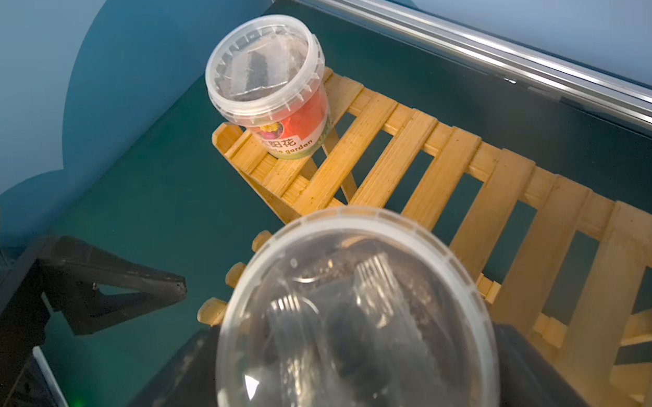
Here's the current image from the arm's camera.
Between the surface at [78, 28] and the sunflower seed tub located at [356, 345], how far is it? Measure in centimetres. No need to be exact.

~70 cm

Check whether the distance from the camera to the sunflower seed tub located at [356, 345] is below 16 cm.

yes

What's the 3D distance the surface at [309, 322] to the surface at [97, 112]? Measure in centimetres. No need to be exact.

Straight line: 73 cm.

